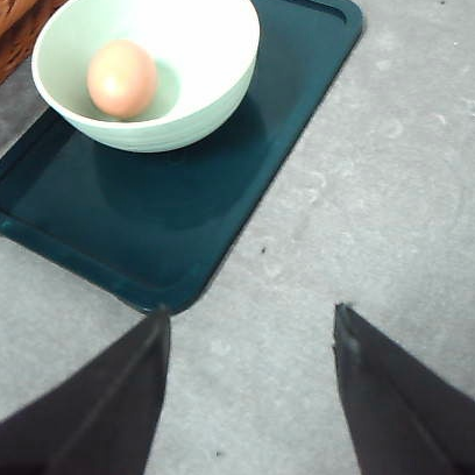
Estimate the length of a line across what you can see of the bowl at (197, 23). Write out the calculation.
Actual size ~ 12.3 cm
Opposite edges: (32, 59), (255, 59)
Size in the image = 255 - 32 = 223 px
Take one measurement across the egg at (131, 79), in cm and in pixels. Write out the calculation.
Actual size ~ 4.1 cm
Opposite edges: (87, 79), (156, 79)
Size in the image = 156 - 87 = 69 px
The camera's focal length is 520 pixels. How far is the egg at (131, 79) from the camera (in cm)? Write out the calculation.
Depth = focal length * actual size / size in the image = 520 * 4.1 / 69 = 30.9 cm
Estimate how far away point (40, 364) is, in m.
0.28
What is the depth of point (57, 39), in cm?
31.0
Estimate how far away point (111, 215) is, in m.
0.32
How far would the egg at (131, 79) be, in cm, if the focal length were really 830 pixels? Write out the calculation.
Depth = focal length * actual size / size in the image = 830 * 4.1 / 69 = 49.3 cm
